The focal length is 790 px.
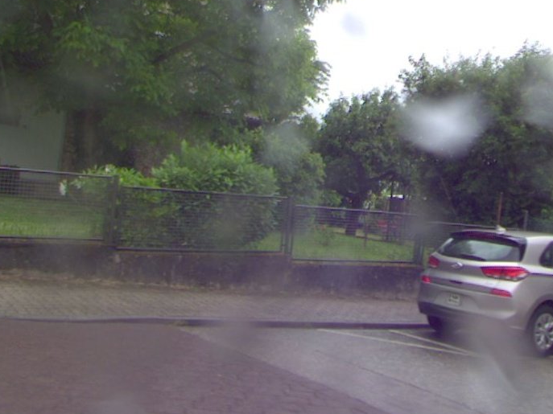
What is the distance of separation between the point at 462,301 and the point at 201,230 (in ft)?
12.3

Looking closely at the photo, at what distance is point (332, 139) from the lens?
32.3 meters

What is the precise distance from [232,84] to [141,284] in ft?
40.1

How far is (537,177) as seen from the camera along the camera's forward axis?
17.7 m

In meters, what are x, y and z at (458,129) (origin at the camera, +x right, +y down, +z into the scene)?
(4.24, -1.76, 18.13)

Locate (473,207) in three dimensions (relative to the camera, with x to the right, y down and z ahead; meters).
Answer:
(4.80, 0.03, 18.89)

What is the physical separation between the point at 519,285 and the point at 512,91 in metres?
9.46

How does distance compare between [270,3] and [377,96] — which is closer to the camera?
[270,3]

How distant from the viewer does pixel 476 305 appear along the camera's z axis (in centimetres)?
925

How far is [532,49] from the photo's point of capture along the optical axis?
17437 millimetres

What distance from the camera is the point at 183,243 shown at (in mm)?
11013

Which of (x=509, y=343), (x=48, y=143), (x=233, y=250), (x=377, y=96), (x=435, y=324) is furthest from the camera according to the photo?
(x=377, y=96)

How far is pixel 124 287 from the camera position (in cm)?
1001

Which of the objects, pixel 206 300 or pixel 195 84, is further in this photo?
pixel 195 84

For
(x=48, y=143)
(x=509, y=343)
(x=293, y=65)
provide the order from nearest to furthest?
(x=509, y=343), (x=293, y=65), (x=48, y=143)

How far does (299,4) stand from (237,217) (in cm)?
736

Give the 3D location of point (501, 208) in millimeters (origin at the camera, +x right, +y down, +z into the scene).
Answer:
(4423, 36, 15218)

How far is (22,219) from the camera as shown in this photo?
13.9 metres

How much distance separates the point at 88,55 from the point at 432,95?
7986 millimetres

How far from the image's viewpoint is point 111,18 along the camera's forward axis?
53.0 feet

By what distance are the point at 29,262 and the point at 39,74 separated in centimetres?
1065

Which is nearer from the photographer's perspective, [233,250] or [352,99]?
[233,250]

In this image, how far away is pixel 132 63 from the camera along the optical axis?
15.5 metres
